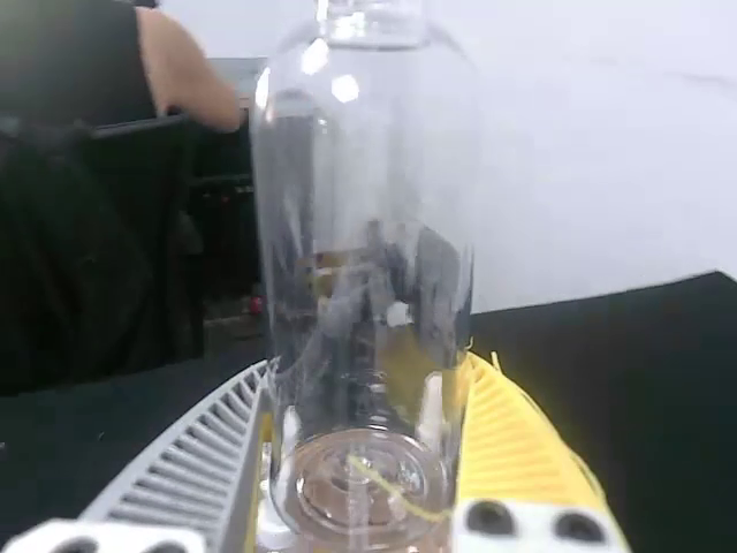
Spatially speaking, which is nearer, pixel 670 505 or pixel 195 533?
pixel 195 533

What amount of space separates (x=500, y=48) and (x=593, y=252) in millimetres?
459

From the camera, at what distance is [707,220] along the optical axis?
684mm

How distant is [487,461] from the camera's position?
0.308 ft

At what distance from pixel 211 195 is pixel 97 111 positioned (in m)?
0.883

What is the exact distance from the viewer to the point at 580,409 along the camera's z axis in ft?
1.602

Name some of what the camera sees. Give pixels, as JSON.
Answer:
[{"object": "bottle", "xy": [363, 232]}]

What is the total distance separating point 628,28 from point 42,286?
85.8 cm

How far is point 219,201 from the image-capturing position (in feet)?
5.211

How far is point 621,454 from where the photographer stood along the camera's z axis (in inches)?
17.73

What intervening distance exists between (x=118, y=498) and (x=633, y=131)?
0.862 meters

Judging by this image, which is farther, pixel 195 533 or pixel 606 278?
pixel 606 278

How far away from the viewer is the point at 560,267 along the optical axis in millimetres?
971

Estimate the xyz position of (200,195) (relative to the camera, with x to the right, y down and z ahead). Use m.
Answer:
(-0.466, -0.226, 1.575)

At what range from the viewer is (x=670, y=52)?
70.2 cm

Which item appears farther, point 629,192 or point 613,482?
point 629,192

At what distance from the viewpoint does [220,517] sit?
81 mm

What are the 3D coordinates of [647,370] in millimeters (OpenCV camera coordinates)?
(297, 102, 531)
